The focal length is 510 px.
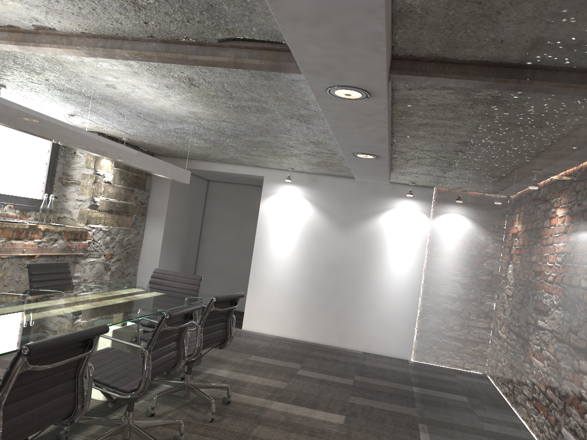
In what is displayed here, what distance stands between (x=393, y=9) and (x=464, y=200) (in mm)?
1780

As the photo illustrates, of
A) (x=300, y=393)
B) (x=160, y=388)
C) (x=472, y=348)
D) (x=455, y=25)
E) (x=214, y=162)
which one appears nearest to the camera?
(x=455, y=25)

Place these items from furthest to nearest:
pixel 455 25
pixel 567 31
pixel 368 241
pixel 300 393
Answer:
1. pixel 368 241
2. pixel 300 393
3. pixel 455 25
4. pixel 567 31

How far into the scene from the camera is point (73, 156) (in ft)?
18.8

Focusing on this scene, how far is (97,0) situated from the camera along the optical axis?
2090 mm

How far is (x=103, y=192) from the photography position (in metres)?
5.89

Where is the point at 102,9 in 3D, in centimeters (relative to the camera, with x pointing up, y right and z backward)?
(90, -82, -217)

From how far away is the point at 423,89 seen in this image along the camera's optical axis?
2614 millimetres

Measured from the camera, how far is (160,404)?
11.7ft

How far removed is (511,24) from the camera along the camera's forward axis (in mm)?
1784

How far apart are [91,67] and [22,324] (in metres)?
1.59

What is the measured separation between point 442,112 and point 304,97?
0.82 meters

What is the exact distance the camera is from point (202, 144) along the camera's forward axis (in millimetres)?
5528

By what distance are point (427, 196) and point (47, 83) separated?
4.38m

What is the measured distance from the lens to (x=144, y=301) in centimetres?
353

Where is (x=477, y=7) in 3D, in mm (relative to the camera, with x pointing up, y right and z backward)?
(711, 613, -1698)

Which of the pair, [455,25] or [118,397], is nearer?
[455,25]

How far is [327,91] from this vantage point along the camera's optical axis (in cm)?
241

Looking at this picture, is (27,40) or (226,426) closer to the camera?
(27,40)

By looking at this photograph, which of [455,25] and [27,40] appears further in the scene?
[27,40]

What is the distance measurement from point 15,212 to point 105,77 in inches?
99.2

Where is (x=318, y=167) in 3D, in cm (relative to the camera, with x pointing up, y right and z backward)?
(62, 29, -600)

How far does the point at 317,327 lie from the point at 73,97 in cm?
395
